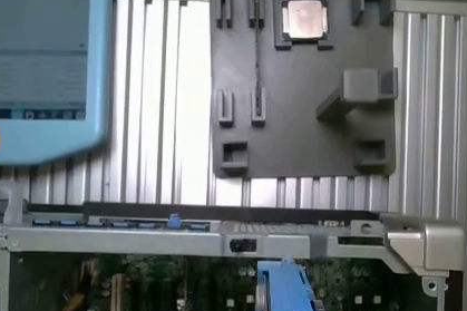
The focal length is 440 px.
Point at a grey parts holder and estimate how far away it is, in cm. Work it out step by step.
Position in the image: (305, 78)
Endpoints: (212, 81), (396, 79)
Size in pixels = √((396 − 212)² + (81 − 79)²) = 184 px
Actual size ≈ 19.8 cm
Depth = focal length × actual size ÷ size in pixels = 440 × 19.8 ÷ 184 = 47.3 cm
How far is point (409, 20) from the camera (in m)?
0.505
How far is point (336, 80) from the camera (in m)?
0.494
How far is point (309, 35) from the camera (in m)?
0.480
